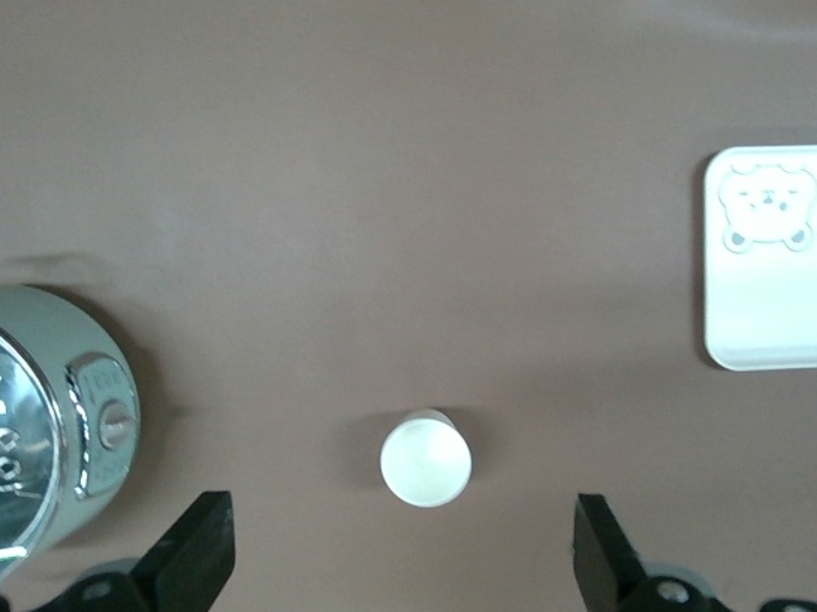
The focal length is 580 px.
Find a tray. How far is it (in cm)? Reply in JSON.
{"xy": [810, 316], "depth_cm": 58.6}
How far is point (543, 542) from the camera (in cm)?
59.4
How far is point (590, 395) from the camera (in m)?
0.587
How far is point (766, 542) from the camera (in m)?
0.601
